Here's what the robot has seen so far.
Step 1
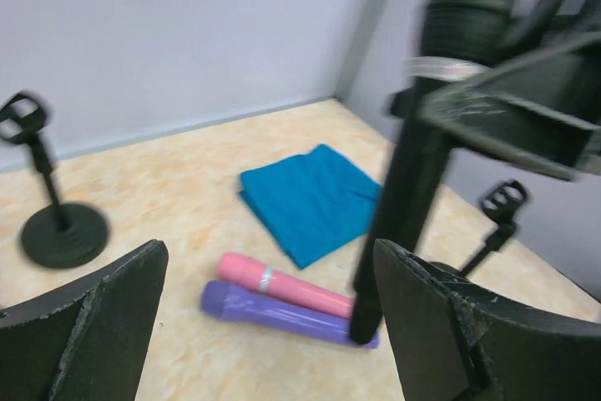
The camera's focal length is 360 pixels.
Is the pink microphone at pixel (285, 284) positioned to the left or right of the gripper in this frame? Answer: Right
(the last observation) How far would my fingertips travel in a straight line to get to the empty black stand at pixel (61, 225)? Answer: 43.2 centimetres
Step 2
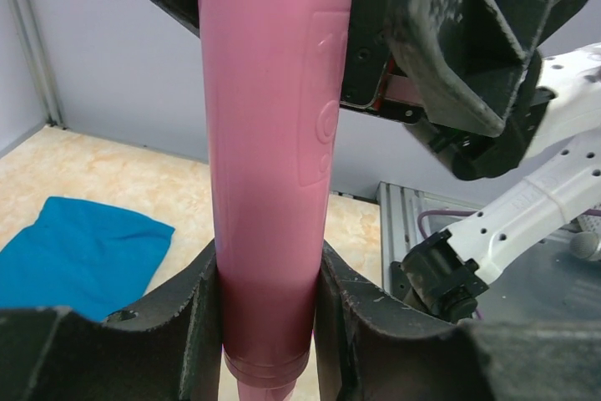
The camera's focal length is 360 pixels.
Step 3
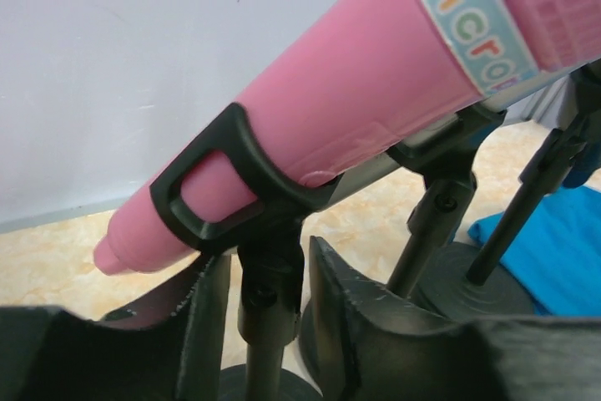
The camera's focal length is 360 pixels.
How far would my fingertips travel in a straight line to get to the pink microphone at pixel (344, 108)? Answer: 8.2 centimetres
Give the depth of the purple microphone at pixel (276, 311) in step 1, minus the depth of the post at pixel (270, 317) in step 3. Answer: 32.7 centimetres
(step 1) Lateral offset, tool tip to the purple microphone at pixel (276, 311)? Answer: Right by 0.9 centimetres
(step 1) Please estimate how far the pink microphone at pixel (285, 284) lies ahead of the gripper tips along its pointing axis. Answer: 14.4 centimetres
